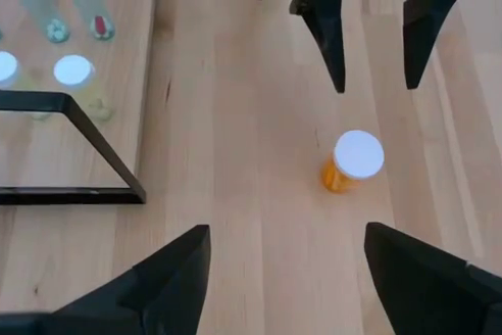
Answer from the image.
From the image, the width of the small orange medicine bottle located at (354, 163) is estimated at 4.0cm.
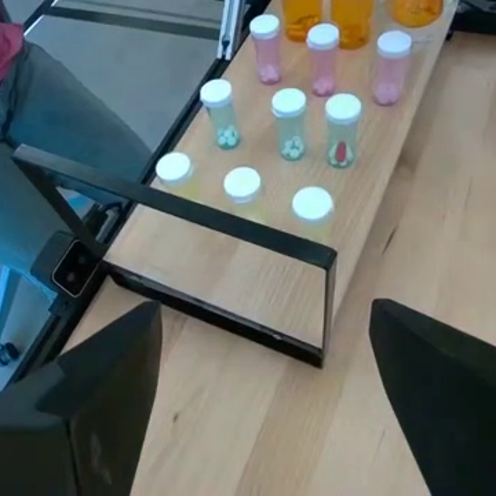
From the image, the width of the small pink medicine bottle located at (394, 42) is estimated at 2.8cm.
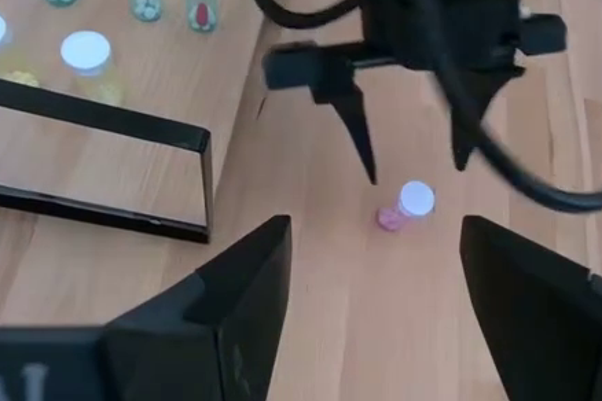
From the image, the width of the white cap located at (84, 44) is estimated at 2.7cm.
